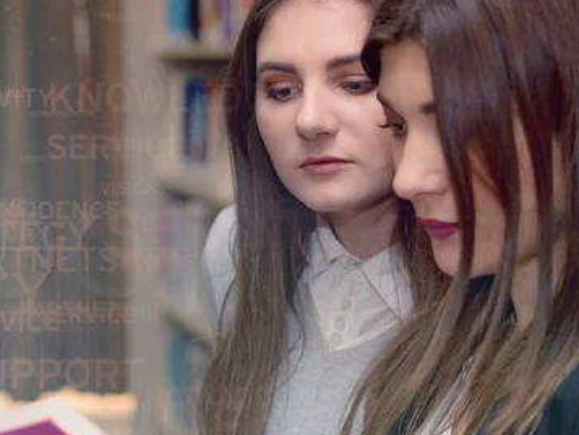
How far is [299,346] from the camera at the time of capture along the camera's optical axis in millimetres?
1288

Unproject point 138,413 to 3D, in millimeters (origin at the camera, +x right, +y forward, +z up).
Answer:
(-256, 2022, -332)

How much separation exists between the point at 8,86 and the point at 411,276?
0.81m

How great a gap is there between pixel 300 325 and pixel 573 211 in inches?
21.4

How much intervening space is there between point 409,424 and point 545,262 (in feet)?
0.81

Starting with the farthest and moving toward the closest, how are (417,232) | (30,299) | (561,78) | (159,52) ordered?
(159,52)
(30,299)
(417,232)
(561,78)

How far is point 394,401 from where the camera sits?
1.06 meters

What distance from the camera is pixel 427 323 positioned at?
1.13m

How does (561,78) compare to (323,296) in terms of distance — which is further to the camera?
(323,296)

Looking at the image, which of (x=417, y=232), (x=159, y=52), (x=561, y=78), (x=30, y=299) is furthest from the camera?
(x=159, y=52)

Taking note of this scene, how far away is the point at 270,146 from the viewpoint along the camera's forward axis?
1267 millimetres

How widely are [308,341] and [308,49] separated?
1.03 ft

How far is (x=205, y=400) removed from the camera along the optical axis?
1.35m

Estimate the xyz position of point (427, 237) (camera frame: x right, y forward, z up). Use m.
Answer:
(0.13, 1.14, -0.02)

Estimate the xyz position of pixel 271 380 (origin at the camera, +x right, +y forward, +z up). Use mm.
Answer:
(-19, 1274, -174)

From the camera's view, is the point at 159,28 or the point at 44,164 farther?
the point at 159,28

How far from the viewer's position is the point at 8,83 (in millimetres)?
1747

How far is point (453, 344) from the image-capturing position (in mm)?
1012

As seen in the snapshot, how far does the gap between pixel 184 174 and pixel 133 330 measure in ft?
1.04

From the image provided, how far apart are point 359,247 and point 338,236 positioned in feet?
0.11

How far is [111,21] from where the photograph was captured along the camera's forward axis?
2026mm

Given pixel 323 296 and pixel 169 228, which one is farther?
pixel 169 228

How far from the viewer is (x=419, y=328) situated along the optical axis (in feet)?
3.74
